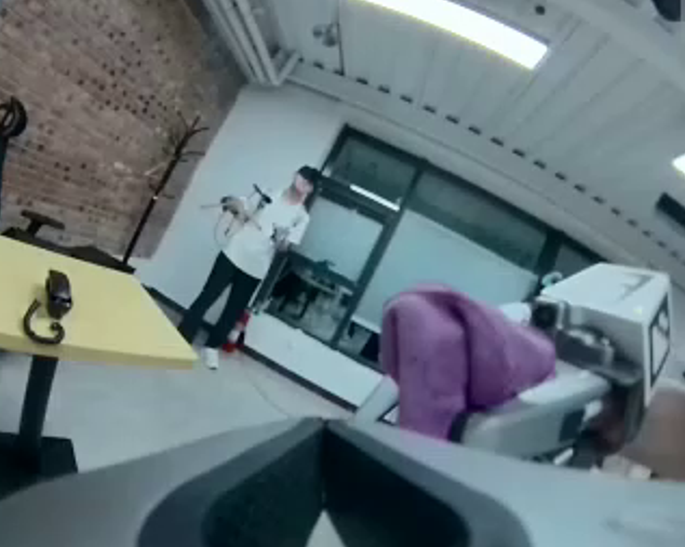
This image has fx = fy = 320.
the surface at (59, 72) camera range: 127 centimeters
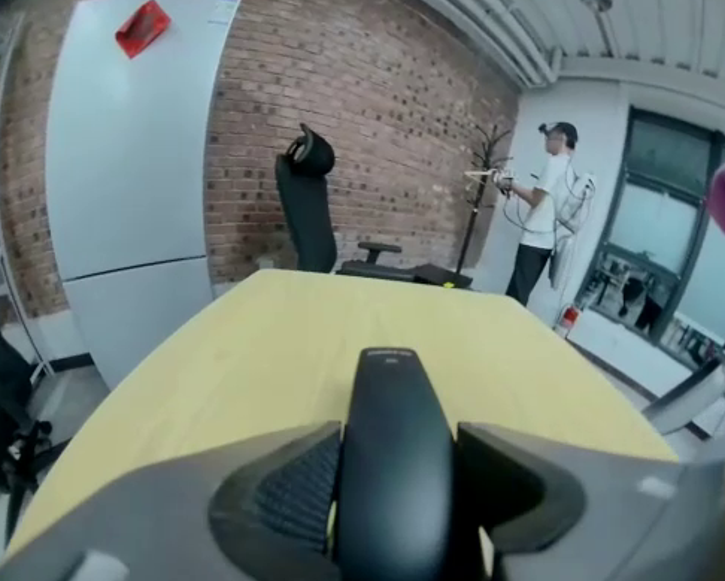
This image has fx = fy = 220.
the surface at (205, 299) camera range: 72 centimeters
